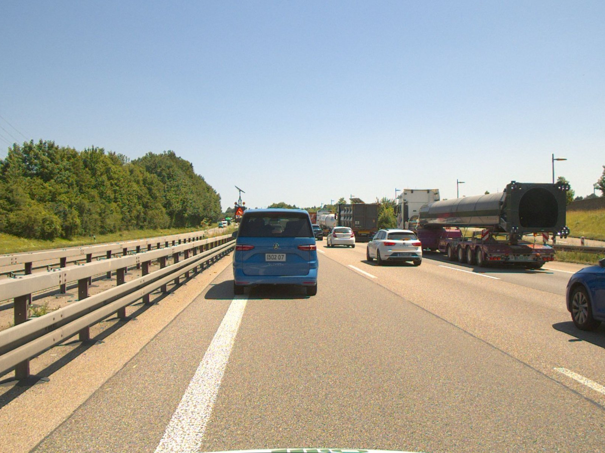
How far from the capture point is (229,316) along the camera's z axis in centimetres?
1027

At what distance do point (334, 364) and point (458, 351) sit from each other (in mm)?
1696

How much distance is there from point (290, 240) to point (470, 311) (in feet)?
12.7

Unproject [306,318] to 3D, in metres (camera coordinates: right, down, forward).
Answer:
(0.06, 1.47, 10.27)

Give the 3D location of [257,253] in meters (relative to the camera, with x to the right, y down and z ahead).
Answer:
(-0.94, 0.54, 12.80)

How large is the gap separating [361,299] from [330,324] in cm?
346

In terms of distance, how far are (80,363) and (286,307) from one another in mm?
5193

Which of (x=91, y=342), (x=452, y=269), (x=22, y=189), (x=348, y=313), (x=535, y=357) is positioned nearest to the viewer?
(x=535, y=357)

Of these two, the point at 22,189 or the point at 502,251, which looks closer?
the point at 502,251

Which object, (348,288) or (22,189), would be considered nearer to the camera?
(348,288)

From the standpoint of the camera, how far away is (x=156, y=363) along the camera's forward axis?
6.83m

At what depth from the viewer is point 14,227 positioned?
66.0 metres

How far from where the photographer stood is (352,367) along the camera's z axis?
21.8 feet

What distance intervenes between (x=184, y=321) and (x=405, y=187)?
105 feet

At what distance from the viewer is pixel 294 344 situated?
25.9 feet

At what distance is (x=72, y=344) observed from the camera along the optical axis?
7.74 m

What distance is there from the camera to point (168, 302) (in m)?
12.3

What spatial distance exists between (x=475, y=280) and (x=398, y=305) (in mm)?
6849

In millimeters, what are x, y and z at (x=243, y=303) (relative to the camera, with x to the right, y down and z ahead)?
(-1167, 1458, 12035)

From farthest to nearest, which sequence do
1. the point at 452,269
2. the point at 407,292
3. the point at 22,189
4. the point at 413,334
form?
the point at 22,189, the point at 452,269, the point at 407,292, the point at 413,334

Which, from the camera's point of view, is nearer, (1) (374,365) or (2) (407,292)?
(1) (374,365)

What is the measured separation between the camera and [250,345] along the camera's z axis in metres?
7.79

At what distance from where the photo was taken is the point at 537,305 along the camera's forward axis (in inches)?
475
